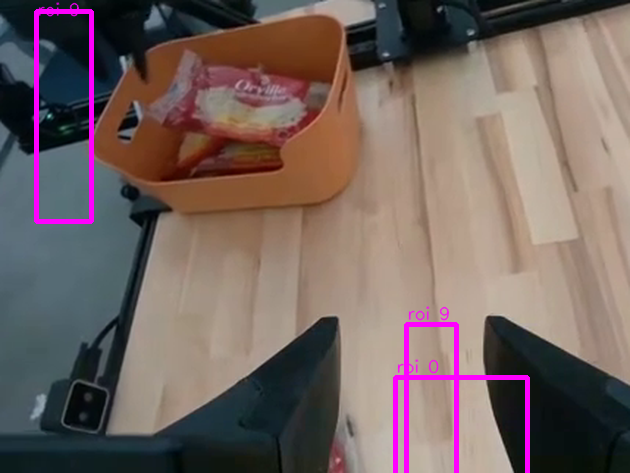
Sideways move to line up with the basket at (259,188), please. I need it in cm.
left by 13 cm

